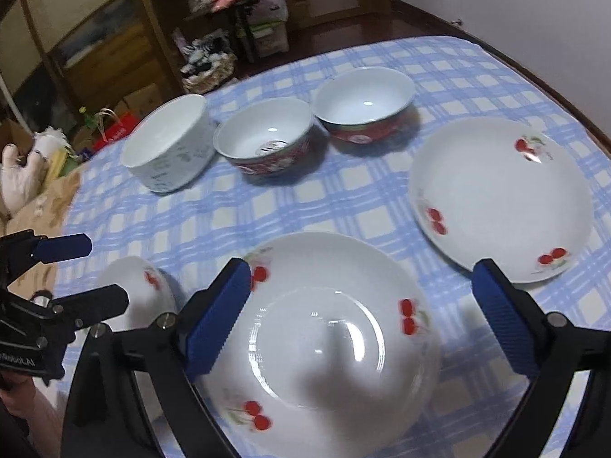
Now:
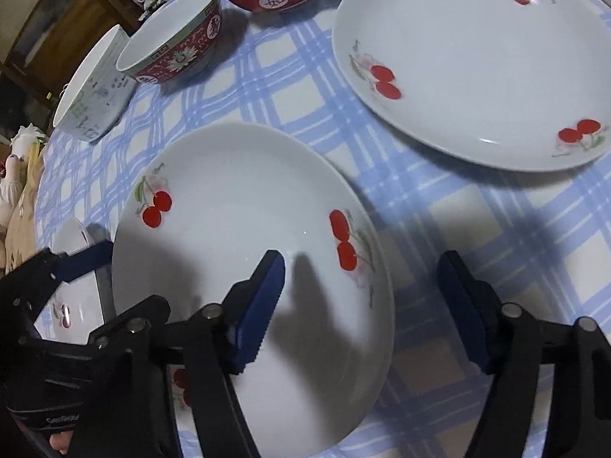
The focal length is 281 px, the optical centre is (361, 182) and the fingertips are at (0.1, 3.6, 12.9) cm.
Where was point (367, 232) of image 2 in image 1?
[427, 312]
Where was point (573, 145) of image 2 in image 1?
[546, 266]
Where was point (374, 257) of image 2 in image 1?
[431, 326]
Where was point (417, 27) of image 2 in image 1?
[458, 179]
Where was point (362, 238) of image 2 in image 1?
[423, 315]
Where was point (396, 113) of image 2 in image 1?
[443, 243]
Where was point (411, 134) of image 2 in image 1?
[451, 257]
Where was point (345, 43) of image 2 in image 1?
[414, 190]
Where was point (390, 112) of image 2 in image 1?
[439, 242]
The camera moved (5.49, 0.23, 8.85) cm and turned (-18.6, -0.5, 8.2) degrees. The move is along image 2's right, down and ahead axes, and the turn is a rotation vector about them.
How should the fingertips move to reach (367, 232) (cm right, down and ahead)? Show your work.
Same point in image 1: (427, 312)
Lens distortion: too large to triangulate
Estimated depth ≈ 11.4 cm
Right of the camera = (x − centre x) × depth ÷ focal length = (367 − 361) × 11.4 ÷ 281 = 0.2 cm
Down from the camera = (y − centre y) × depth ÷ focal length = (232 − 182) × 11.4 ÷ 281 = 2.0 cm
From the fingertips = (right, down, depth) − fingertips = (0.2, 2.0, 11.4) − (0.1, 3.6, 12.9) = (0.1, -1.6, -1.5) cm
Is that point where the fingertips would close? no
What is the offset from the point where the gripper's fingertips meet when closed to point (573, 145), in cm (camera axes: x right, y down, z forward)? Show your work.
Same point in image 1: (546, 266)
Lens distortion: too large to triangulate
Estimated depth ≈ 11.3 cm
Right of the camera ≈ 10.9 cm
Down from the camera ≈ -1.9 cm
From the fingertips = (right, down, depth) − fingertips = (10.9, -1.9, 11.3) − (0.1, 3.6, 12.9) = (10.8, -5.5, -1.6) cm
Is that point where the fingertips would close? no
